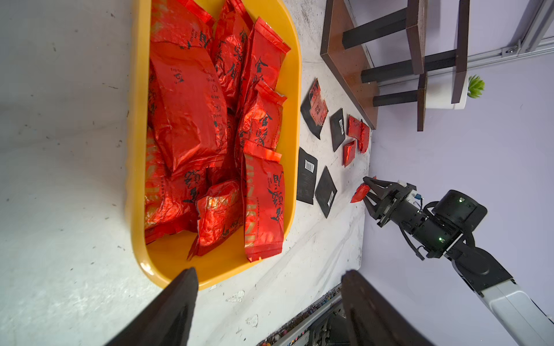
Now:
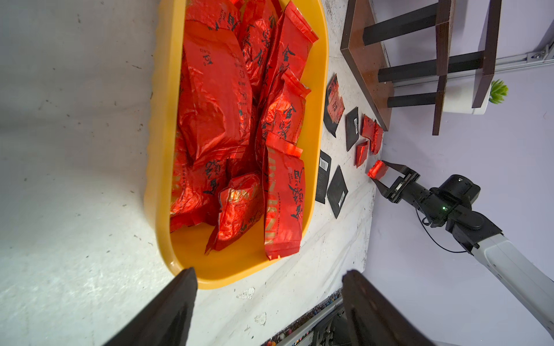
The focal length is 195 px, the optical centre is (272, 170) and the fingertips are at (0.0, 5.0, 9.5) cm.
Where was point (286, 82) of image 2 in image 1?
[260, 92]
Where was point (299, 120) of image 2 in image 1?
[276, 126]
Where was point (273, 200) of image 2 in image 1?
[252, 204]
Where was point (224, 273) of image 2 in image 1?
[205, 277]
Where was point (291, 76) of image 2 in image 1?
[265, 86]
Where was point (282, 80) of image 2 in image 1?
[256, 91]
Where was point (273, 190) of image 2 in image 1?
[251, 195]
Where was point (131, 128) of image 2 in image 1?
[111, 144]
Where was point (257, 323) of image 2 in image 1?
[249, 325]
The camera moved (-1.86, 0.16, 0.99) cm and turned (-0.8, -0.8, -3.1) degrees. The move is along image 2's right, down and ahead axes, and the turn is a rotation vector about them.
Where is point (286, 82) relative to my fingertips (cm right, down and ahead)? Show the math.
Match in image 1: (260, 92)
Lens distortion: small
With the camera's turn undone = (260, 92) rotated by (0.8, 0.8, 3.1) degrees = (267, 88)
Shift in x = 267 − 286 = -19 px
Pixels from centre = 267 − 272 = -5 px
Depth = (focal length × move right − pixels from centre × move ahead) ÷ shift = (195 × (-1.86) − (-5) × 0.99) ÷ (-19) = (-362.7 − (-4.95)) ÷ (-19) = -357.75 ÷ (-19) = 18.8 cm
Right of the camera ≈ 1.4 cm
Down from the camera ≈ -8.0 cm
Offset = (right, down, depth) − fingertips = (1.4, -8.0, 18.8) − (0.0, 5.0, 9.5) = (1.4, -13.0, 9.3) cm
If I closed now, would that point be between the fingertips? no
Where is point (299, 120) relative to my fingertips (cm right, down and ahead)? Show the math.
Match in image 1: (276, 126)
Lens distortion: small
With the camera's turn undone = (276, 126) rotated by (0.8, 0.8, 3.1) degrees = (281, 123)
Shift in x = 281 − 299 = -18 px
Pixels from centre = 281 − 272 = 9 px
Depth = (focal length × move right − pixels from centre × move ahead) ÷ shift = (195 × (-1.86) − 9 × 0.99) ÷ (-18) = (-362.7 − 8.91) ÷ (-18) = -371.61 ÷ (-18) = 20.6 cm
Right of the camera ≈ 2.9 cm
Down from the camera ≈ -5.0 cm
Offset = (right, down, depth) − fingertips = (2.9, -5.0, 20.6) − (0.0, 5.0, 9.5) = (2.9, -10.0, 11.1) cm
If I closed now, would that point be between the fingertips? no
